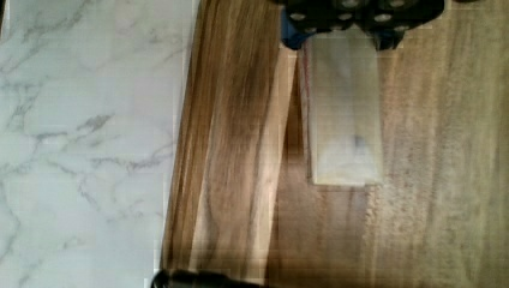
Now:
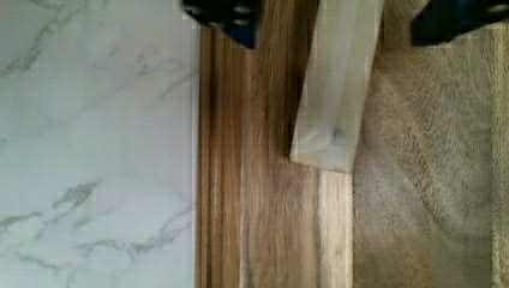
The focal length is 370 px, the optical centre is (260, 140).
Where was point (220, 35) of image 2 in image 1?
[210, 21]
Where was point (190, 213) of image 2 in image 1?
[173, 145]
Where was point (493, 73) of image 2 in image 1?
[390, 73]
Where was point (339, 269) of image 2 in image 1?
[267, 193]
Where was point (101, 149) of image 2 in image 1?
[116, 92]
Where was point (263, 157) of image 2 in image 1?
[227, 111]
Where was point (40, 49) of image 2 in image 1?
[81, 14]
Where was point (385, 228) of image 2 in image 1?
[302, 169]
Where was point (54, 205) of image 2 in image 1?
[77, 128]
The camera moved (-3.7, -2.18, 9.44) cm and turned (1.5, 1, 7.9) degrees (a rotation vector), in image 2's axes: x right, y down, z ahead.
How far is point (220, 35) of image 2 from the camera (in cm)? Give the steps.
Match in image 1: (210, 21)
Lens distortion: small
With the camera's turn undone = (210, 21) rotated by (-1.5, -1, -7.9) degrees = (189, 40)
Parallax in x = 189 - 220 = -31 px
Pixels from centre = 189 - 260 = -71 px
Depth = (focal length * move right - pixels from centre * move ahead) / parallax = (370 * (-3.7) - (-71) * 9.44) / (-31) = (-1369 - (-670.24)) / (-31) = -698.76 / (-31) = 22.5 cm
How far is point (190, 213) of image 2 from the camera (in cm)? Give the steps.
Match in image 1: (173, 145)
Lens distortion: small
With the camera's turn undone = (173, 145) rotated by (-1.5, -1, -7.9) degrees = (168, 167)
Parallax in y = 167 - 213 = -46 px
Pixels from centre = 167 - 140 = 27 px
Depth = (focal length * move down - pixels from centre * move ahead) / parallax = (370 * (-2.18) - 27 * 9.44) / (-46) = (-806.6 - 254.88) / (-46) = -1061.48 / (-46) = 23.1 cm
